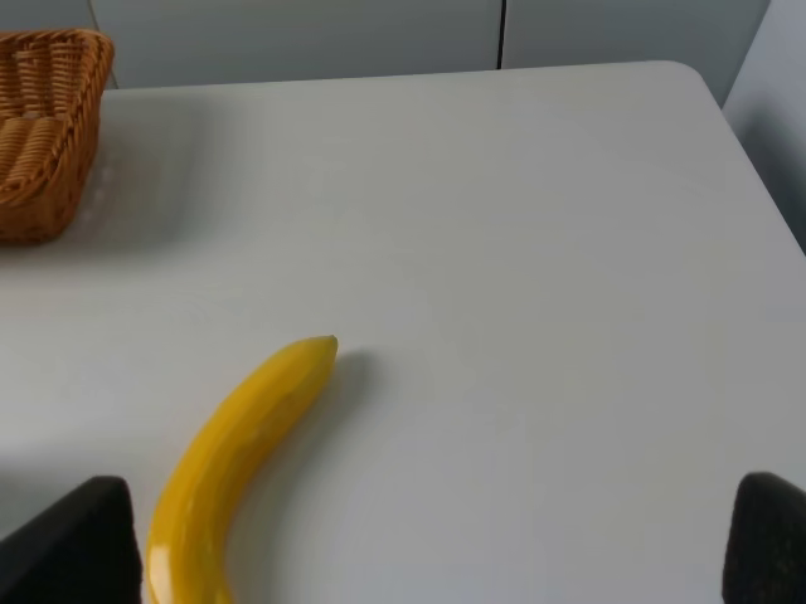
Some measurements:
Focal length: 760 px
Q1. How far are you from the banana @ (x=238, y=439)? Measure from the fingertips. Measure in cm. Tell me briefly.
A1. Something like 28.5 centimeters.

